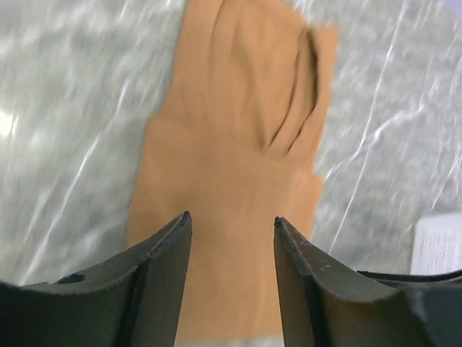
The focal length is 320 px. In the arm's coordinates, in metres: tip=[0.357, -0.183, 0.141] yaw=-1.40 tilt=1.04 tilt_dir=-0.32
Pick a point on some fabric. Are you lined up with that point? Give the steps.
Fabric: at (231, 145)
Where the gripper would land if lowered vertically: (140, 204)
Gap right in the image ~ 0.075 m
Gap up in the image ~ 0.049 m
Image right, in the arm's axes = (cos(yaw), sin(yaw)) = (cos(-1.40), sin(-1.40)) = (0.170, -0.985)
Image up, in the arm's axes = (-sin(yaw), cos(yaw)) = (0.985, 0.170)
Move = gap right * image right + gap up * image up = 0.075 * (0.170, -0.985) + 0.049 * (0.985, 0.170) = (0.061, -0.066) m
Target = tip + move = (0.357, -0.183) + (0.061, -0.066) = (0.418, -0.249) m
Distance to move = sqrt(0.061**2 + (-0.066)**2) = 0.090 m
Lined up (within 0.02 m)? 0.090 >= 0.02, so no
